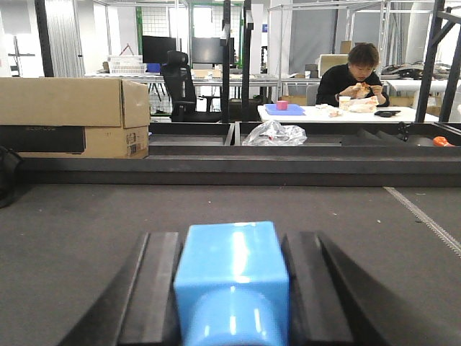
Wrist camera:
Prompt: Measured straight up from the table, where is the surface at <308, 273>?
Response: 12.9 inches

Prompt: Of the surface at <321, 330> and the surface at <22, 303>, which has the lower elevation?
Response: the surface at <22, 303>

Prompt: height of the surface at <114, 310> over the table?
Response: 12.9 inches

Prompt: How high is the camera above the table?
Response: 15.1 inches

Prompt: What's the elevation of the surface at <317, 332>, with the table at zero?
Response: 12.9 inches

